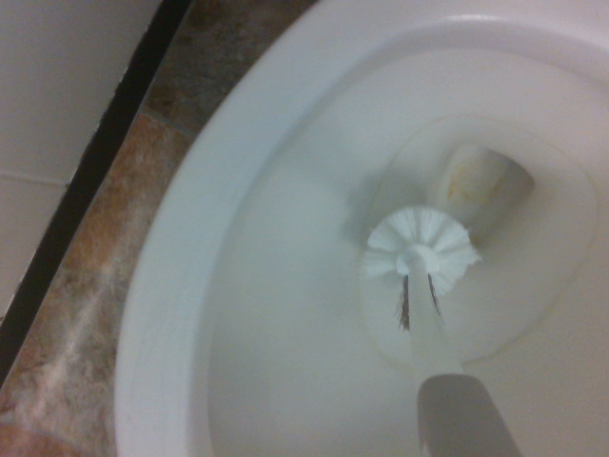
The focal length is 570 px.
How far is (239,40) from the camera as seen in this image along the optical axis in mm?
624

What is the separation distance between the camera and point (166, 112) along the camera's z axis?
62.4cm

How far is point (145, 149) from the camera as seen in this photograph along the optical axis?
0.618m

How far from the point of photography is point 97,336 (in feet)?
1.973

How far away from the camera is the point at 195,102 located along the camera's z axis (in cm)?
62.3

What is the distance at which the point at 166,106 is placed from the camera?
0.624m

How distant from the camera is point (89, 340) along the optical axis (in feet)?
1.974

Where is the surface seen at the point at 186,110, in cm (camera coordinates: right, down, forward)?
(-12.5, -12.6, 62.3)

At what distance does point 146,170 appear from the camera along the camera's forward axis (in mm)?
615

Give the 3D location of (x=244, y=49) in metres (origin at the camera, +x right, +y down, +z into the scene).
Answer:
(-0.064, -0.192, 0.623)

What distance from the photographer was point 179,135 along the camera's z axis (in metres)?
0.620

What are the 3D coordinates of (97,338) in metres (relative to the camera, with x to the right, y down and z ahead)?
(-0.213, 0.114, 0.601)
